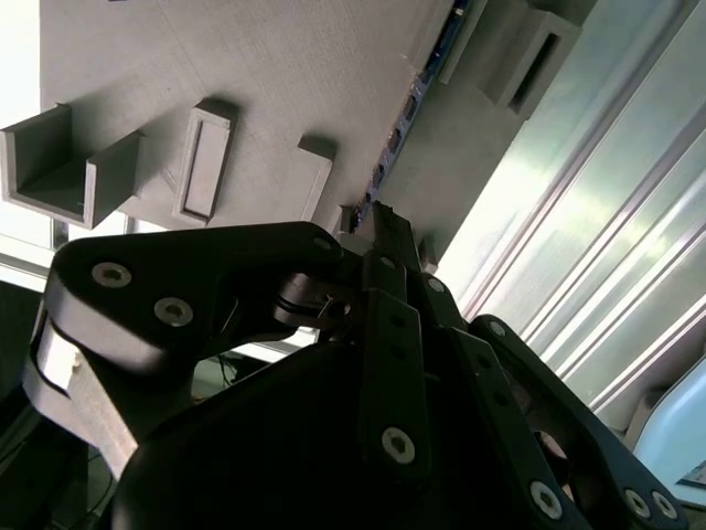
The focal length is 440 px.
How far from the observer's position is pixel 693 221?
0.22 m

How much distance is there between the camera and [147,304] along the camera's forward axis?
0.07 metres

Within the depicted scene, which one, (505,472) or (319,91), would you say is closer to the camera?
(505,472)

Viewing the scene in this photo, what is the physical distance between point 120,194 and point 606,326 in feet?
0.92

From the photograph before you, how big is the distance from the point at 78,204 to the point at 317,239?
0.458 feet

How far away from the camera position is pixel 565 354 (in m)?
0.28

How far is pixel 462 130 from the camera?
0.20 m

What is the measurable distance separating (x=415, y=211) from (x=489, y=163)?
0.137ft

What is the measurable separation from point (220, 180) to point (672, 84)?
208mm

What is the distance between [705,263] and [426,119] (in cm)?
17.5

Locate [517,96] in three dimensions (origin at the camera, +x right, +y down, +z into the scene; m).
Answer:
(0.065, -0.065, 0.171)

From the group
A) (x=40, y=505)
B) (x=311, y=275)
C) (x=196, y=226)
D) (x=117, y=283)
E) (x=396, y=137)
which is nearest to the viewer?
(x=117, y=283)

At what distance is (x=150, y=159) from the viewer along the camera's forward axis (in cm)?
21.2

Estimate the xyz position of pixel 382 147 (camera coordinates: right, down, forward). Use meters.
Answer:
(0.014, -0.054, 0.204)

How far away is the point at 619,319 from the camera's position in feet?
0.85

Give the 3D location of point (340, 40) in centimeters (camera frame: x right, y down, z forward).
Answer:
(-0.5, -9.2, 17.9)

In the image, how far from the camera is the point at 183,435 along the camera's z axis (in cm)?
5.9

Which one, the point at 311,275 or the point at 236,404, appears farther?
the point at 311,275

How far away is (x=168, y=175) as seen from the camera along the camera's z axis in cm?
21.6

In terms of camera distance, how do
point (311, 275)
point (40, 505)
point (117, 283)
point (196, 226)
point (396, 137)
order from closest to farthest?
point (117, 283), point (311, 275), point (396, 137), point (196, 226), point (40, 505)

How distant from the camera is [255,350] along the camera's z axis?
28.3cm

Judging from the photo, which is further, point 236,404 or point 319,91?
point 319,91

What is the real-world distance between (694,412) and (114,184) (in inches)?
13.16
